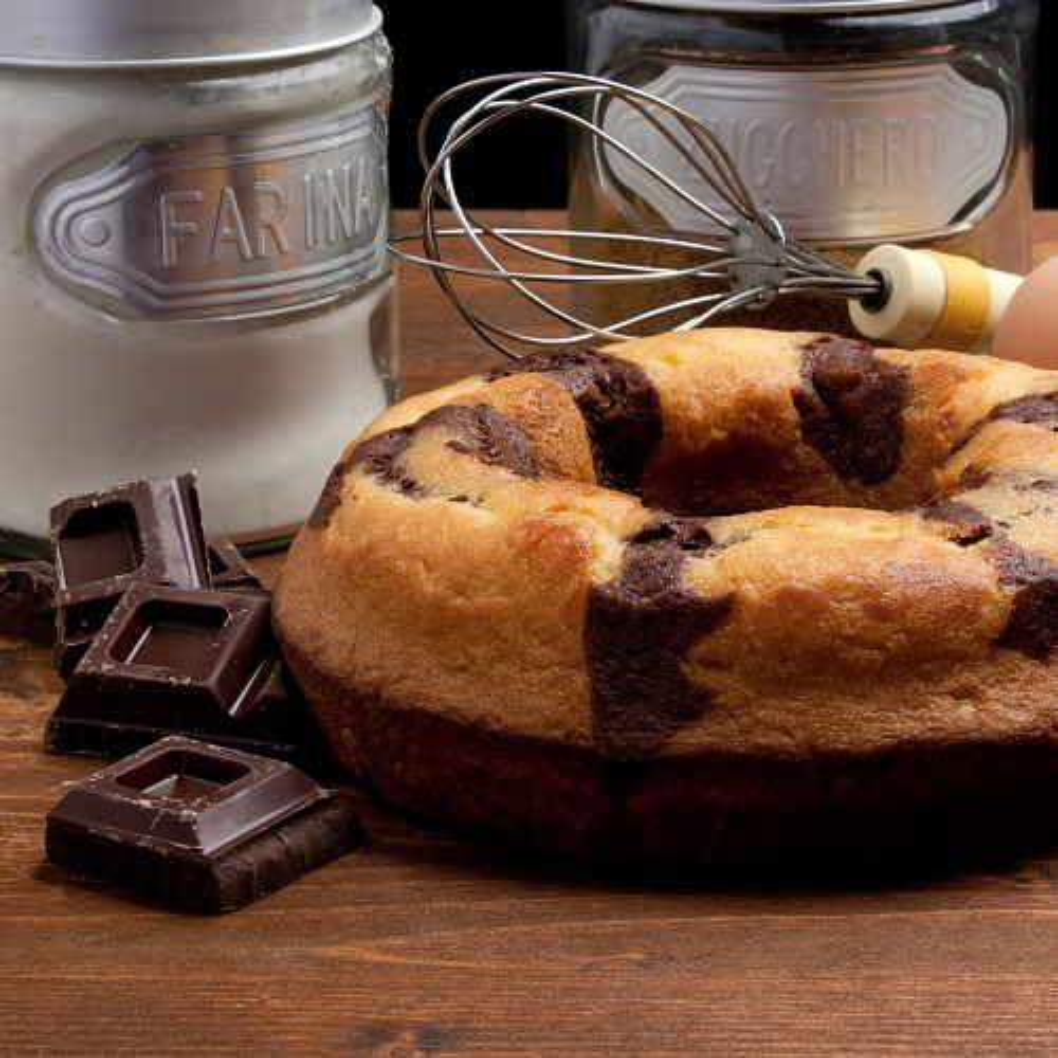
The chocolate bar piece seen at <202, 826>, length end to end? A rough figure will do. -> Looks like 6 centimetres.
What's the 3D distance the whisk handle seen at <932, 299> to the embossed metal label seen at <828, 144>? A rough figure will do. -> My estimate is 5 centimetres.
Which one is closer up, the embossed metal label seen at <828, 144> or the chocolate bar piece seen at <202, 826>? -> It's the chocolate bar piece.
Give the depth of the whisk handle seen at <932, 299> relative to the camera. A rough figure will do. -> The camera is 84 centimetres from the whisk handle seen at <932, 299>.
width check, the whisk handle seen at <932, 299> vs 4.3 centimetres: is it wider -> No
